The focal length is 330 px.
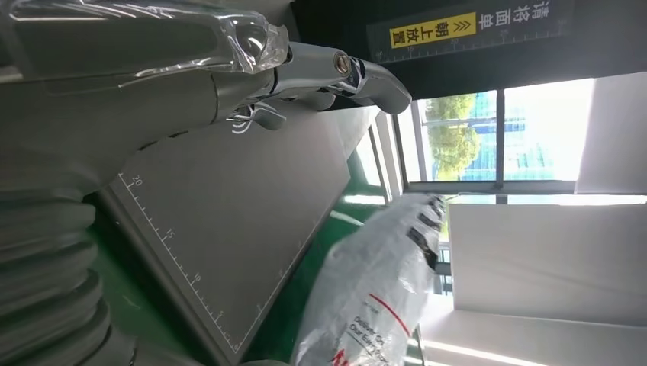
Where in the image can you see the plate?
(228, 221)

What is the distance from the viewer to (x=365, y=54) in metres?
0.35

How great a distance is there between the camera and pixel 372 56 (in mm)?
351

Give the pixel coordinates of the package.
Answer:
(374, 283)
